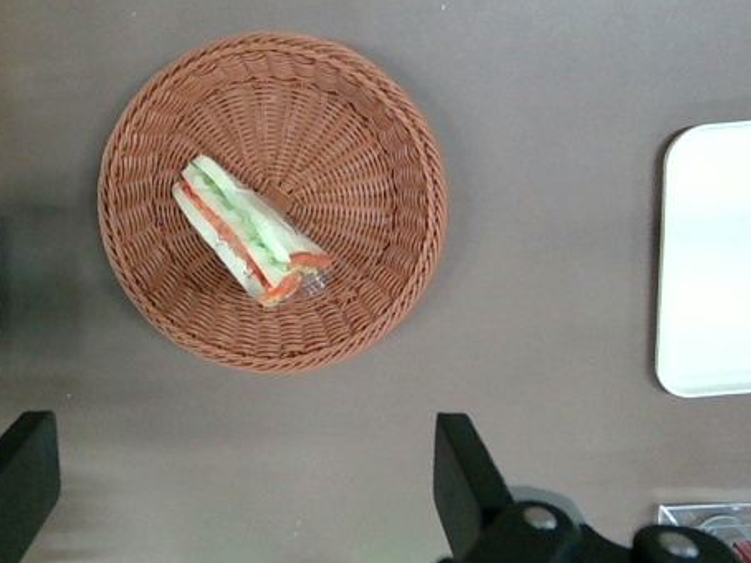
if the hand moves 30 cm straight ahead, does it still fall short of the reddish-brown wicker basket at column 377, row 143 Yes.
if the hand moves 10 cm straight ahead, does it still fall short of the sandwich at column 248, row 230 Yes.
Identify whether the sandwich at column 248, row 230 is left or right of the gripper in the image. Left for the sandwich at column 248, row 230.
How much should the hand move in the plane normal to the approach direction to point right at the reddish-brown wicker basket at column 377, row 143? Move 84 mm right and 49 mm up.
